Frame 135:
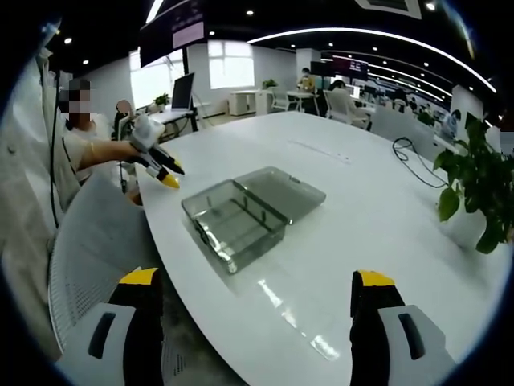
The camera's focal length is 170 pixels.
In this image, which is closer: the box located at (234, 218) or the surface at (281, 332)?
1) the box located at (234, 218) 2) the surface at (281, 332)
2)
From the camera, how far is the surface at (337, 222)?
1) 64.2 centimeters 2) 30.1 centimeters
2)
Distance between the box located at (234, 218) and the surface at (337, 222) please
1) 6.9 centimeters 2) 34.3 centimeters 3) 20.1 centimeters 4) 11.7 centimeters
3)
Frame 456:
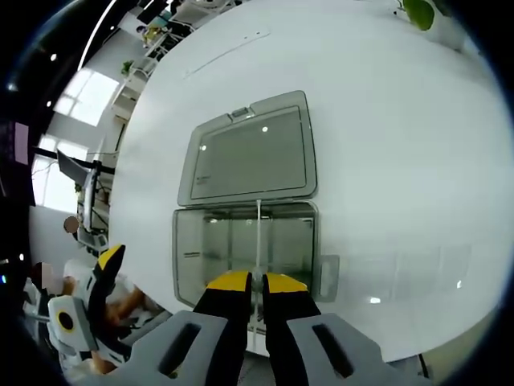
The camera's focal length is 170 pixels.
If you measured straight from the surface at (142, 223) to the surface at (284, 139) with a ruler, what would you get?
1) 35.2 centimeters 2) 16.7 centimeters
1)
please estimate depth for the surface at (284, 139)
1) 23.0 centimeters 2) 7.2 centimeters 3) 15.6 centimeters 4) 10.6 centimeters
3)
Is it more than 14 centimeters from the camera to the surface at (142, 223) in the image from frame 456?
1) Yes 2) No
1)
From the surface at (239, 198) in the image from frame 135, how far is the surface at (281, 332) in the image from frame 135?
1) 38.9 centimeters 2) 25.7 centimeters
2)
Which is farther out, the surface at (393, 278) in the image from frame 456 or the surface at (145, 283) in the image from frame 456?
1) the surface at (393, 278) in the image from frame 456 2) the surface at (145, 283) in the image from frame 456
2)
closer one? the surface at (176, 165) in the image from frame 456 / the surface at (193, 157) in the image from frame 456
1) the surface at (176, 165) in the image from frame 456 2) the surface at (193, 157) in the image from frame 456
2)
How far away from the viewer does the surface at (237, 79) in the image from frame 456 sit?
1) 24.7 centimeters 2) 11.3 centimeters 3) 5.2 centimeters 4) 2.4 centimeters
1)
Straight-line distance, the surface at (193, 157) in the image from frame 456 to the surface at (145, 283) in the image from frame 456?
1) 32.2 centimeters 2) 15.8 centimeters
1)
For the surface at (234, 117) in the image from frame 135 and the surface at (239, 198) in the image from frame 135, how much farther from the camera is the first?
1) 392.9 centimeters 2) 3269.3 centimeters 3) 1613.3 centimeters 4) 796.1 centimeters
1)
